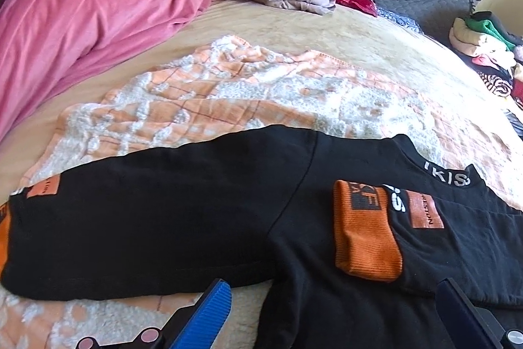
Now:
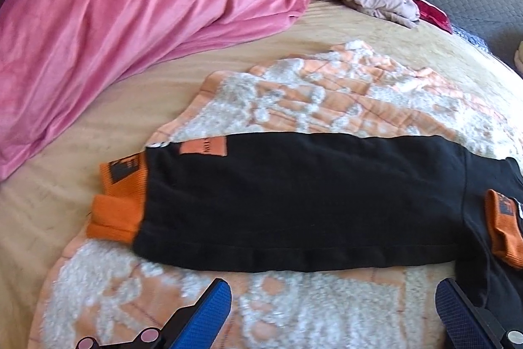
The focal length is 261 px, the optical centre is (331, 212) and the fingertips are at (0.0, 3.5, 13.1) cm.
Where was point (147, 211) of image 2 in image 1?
[9, 253]
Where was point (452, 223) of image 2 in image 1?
[254, 236]
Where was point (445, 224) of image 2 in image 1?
[242, 238]
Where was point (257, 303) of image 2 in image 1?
[65, 328]
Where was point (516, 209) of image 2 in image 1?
[386, 201]
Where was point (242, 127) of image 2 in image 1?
[77, 160]
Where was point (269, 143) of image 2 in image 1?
[87, 173]
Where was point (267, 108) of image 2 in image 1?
[99, 136]
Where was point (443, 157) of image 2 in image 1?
[270, 151]
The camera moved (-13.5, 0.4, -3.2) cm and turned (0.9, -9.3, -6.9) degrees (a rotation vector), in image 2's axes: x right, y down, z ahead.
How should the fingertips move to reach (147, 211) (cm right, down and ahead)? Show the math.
Same point in image 1: (9, 253)
Lens distortion: too large to triangulate
Estimated depth ≈ 15.8 cm
Right of the camera ≈ -13.6 cm
Down from the camera ≈ -0.1 cm
From the fingertips = (right, down, depth) - fingertips = (-13.6, -0.1, 15.8) - (0.0, 3.5, 13.1) = (-13.6, -3.6, 2.7) cm
Between the fingers? no
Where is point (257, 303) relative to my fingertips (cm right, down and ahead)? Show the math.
Same point in image 1: (65, 328)
Lens distortion: too large to triangulate
Estimated depth ≈ 15.5 cm
Right of the camera ≈ -4.8 cm
Down from the camera ≈ 5.8 cm
From the fingertips = (right, down, depth) - fingertips = (-4.8, 5.8, 15.5) - (0.0, 3.5, 13.1) = (-4.8, 2.3, 2.4) cm
Between the fingers? no
